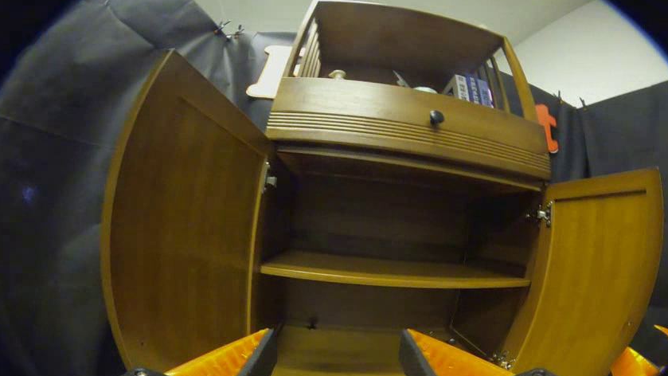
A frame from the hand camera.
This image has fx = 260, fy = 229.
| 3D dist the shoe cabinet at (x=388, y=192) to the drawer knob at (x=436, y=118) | 37.8 cm |
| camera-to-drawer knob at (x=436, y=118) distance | 39.3 cm |
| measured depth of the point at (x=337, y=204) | 74.0 cm |
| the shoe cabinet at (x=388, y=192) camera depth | 73.9 cm |
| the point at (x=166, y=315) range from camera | 15.7 cm |
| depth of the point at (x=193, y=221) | 21.8 cm |
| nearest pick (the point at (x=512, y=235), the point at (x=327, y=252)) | the point at (x=512, y=235) |
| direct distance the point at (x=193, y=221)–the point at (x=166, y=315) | 10.5 cm |
